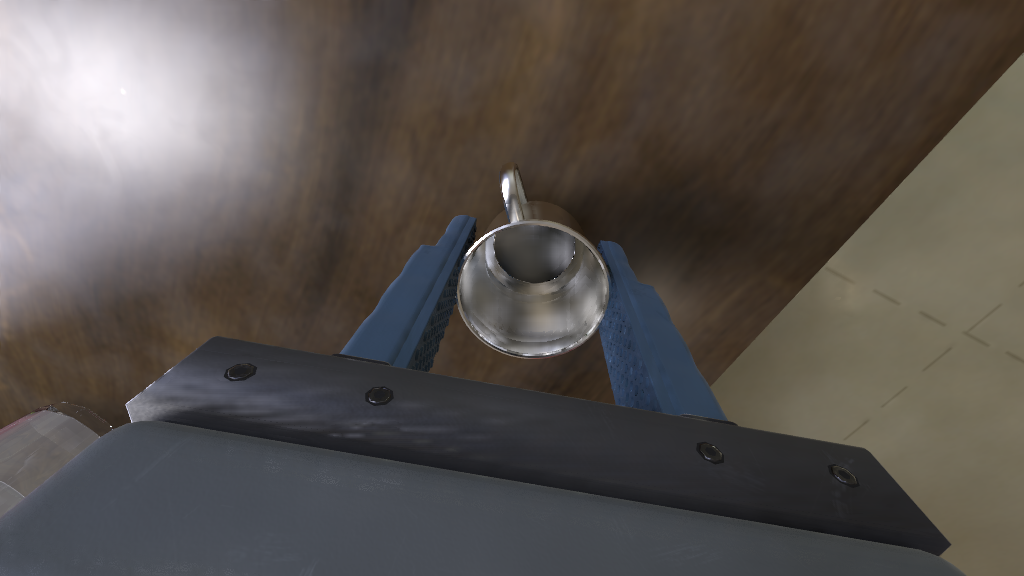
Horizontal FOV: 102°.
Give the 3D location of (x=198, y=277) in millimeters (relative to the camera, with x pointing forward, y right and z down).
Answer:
(263, -198, -7)

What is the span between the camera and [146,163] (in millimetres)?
231

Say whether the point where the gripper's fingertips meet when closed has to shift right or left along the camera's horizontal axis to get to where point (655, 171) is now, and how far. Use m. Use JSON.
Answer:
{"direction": "right", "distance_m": 0.063}

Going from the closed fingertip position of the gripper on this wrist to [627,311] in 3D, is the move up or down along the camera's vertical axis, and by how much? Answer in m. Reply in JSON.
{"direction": "down", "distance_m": 0.026}

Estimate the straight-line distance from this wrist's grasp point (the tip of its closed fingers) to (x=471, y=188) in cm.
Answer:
5.2

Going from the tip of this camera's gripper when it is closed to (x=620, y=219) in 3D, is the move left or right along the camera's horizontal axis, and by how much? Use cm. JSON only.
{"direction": "right", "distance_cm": 4.8}

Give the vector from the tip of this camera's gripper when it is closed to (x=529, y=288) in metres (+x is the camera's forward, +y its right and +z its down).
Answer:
(0.012, -0.002, 0.019)

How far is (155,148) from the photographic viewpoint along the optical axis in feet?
0.75

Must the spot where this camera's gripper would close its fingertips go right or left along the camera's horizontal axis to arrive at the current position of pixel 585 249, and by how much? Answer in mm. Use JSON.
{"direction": "right", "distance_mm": 25}

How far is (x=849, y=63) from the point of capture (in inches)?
7.41

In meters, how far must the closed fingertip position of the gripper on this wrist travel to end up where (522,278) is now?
0.02

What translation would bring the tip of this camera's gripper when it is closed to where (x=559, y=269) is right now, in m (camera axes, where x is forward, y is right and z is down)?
(0.010, 0.014, 0.009)

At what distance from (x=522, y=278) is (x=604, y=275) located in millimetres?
69

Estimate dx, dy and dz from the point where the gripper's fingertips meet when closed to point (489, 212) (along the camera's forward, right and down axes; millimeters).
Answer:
(24, -23, -24)

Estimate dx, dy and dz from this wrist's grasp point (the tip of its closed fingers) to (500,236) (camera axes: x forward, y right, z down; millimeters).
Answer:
(4, -17, -8)

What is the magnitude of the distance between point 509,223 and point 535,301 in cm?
6.9

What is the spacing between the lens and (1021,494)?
34.52 inches

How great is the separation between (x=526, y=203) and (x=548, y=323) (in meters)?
0.06

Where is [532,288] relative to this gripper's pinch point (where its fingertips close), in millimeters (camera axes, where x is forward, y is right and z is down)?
(13, 0, 19)

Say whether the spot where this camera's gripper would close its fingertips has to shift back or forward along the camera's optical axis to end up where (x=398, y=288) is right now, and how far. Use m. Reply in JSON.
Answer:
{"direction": "back", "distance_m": 0.080}
